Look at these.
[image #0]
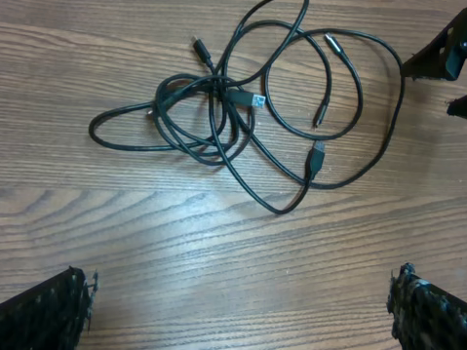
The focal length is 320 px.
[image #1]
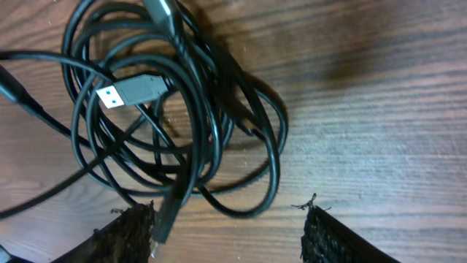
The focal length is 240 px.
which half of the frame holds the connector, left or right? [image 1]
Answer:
left
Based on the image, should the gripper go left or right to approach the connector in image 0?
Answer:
right
